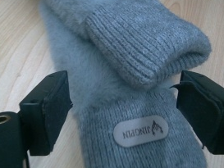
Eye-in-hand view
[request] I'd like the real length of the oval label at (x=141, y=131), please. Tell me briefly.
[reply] Judging from the image, the oval label at (x=141, y=131) is about 0.043 m long.
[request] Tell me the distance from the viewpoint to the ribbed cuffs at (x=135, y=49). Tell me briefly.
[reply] The ribbed cuffs at (x=135, y=49) sits 0.130 m from the camera.
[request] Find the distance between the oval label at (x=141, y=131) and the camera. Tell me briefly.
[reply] The depth of the oval label at (x=141, y=131) is 0.132 m.
